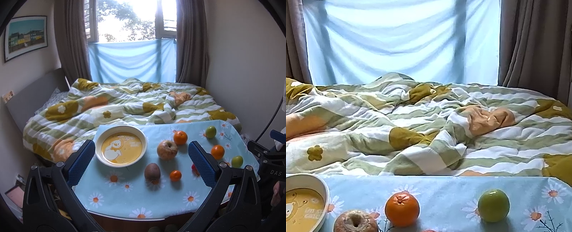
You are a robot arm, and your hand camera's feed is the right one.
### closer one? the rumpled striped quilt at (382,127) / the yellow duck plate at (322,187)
It looks like the yellow duck plate is nearer.

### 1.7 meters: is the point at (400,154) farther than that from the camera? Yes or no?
No.

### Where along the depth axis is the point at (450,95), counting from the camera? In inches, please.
Close to 49.0 inches.

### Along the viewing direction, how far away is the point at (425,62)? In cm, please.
Close to 165.1 centimeters.

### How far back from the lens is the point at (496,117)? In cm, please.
Approximately 102.5 centimeters.

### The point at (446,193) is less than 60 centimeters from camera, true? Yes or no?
Yes.

